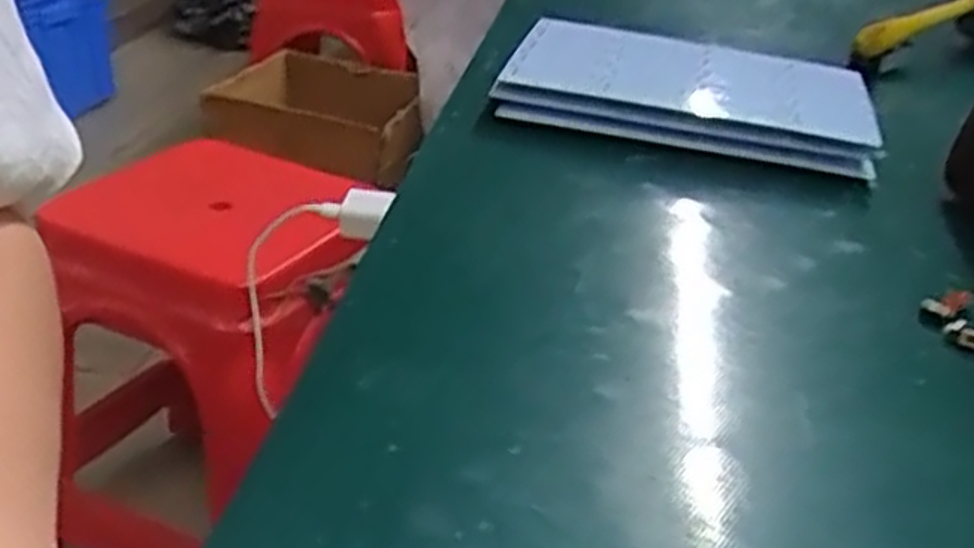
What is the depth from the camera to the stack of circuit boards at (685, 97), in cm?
72.1
